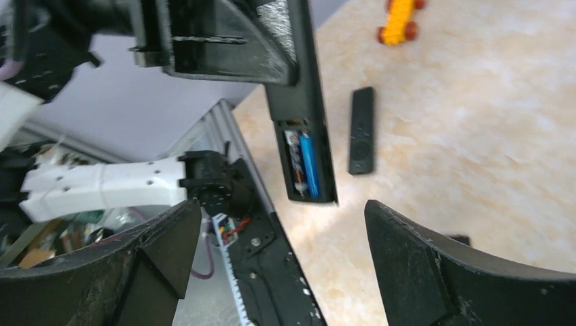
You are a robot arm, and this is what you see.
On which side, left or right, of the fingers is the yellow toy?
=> Right
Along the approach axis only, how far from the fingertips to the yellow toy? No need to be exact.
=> Around 39cm
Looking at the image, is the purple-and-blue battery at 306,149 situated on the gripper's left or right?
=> Right
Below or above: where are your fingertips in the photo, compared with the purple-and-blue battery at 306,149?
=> Below
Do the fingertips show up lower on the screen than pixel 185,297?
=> No
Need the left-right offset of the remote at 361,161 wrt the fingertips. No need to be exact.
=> 11cm right
